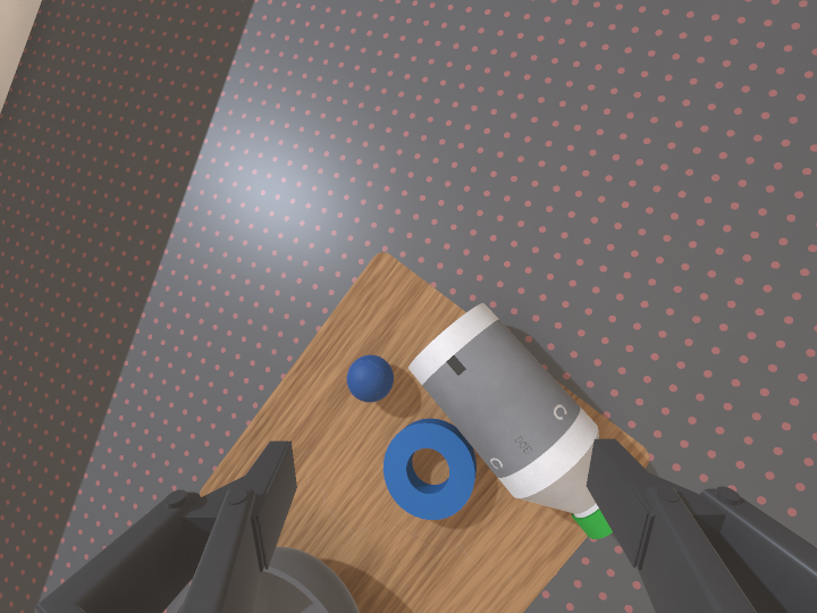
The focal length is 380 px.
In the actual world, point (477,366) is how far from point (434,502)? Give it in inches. 5
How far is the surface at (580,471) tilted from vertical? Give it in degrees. 50
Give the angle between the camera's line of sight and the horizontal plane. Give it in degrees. 75
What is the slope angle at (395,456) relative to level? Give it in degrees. 0
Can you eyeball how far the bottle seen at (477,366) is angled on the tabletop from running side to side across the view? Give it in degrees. 49
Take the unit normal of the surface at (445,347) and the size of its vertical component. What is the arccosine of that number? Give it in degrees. 3
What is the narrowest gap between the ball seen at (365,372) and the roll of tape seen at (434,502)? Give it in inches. 1
